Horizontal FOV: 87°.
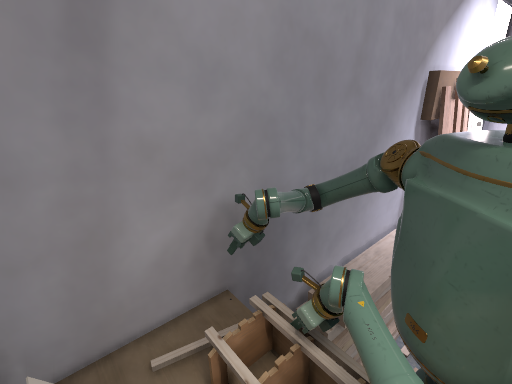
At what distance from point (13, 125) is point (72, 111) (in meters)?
0.102

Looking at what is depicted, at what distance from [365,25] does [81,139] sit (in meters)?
1.131

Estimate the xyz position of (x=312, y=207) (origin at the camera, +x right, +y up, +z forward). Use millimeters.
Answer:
(182, -50, 876)

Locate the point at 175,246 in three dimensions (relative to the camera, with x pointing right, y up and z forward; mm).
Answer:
(-242, -164, 816)

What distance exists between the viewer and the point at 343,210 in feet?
4.567

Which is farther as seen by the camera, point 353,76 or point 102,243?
point 353,76

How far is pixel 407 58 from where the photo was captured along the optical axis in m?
1.400

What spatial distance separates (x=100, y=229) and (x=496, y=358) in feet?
2.662

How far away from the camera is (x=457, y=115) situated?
1.788 metres

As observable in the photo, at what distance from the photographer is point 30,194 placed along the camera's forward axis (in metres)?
0.563

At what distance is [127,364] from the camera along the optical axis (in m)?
0.736

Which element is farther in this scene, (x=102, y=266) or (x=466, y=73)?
(x=102, y=266)

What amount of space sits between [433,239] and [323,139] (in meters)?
0.689

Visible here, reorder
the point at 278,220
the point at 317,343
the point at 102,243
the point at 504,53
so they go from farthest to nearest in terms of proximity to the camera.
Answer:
the point at 278,220 > the point at 102,243 > the point at 317,343 > the point at 504,53

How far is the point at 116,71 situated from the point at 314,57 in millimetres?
676

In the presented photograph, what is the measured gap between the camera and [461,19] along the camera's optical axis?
1698 mm

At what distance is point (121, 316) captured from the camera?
0.764 m

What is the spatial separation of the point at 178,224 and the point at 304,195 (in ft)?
1.290

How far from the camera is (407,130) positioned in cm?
162.4

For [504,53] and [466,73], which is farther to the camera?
[466,73]

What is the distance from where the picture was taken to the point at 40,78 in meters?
0.526

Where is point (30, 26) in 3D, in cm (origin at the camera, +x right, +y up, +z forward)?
(-41.4, 30.4, 49.8)

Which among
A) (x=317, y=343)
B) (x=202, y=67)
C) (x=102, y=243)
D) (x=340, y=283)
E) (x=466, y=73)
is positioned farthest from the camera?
(x=202, y=67)
